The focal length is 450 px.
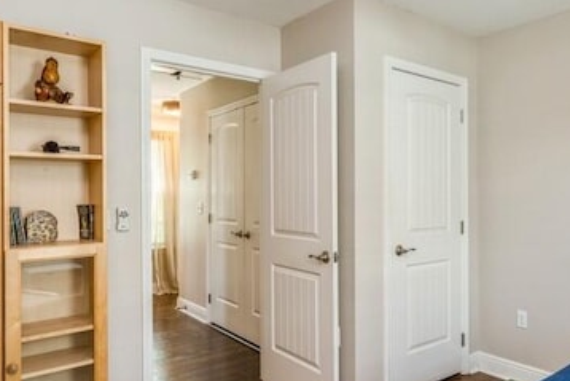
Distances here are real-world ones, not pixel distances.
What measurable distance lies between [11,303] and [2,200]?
0.45m

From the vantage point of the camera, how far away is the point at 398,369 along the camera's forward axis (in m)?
2.83

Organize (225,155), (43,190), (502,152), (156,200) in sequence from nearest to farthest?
(43,190) < (502,152) < (225,155) < (156,200)

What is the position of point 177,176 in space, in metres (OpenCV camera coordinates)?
(-1.37, -0.20, 6.15)

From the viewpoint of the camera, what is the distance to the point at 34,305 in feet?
8.10

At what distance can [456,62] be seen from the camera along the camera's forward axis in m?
3.15

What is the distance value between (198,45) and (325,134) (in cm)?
105

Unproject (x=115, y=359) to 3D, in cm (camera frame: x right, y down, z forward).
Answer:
(-91, 92, 265)

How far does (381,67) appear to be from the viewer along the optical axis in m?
2.72

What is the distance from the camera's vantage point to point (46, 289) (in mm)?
2502

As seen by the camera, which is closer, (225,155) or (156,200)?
(225,155)

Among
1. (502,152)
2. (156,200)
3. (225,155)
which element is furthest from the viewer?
(156,200)

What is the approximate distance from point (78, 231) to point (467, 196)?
2.52 meters

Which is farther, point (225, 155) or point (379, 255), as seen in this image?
point (225, 155)

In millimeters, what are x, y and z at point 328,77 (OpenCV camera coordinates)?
(259, -645, 2536)

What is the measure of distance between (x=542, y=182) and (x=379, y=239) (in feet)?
3.98

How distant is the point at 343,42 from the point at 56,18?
5.12 ft

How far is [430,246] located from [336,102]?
119 cm

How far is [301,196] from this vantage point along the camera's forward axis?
9.04 feet

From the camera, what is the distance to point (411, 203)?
290 cm

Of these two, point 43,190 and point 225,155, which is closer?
point 43,190

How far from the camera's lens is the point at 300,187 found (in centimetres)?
277

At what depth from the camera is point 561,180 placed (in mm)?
2762
